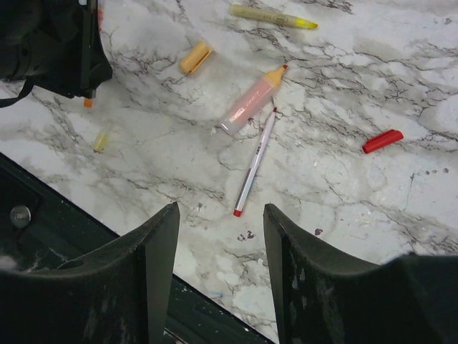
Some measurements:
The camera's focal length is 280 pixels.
### Horizontally in the camera view, the space between the yellow pen located at x=279, y=18 and the red cap located at x=390, y=136 lies on which side of the red cap located at x=390, y=136, right or left?
Left.

### Which direction, left or right, would the thin white pen located at x=260, y=150 travel in this view if relocated to the gripper's other side?
Left.

### Suppose something hits the thin white pen located at x=260, y=150 on the side next to the red cap located at x=390, y=136. Does the thin white pen located at x=260, y=150 move right or left in the image?
Left.

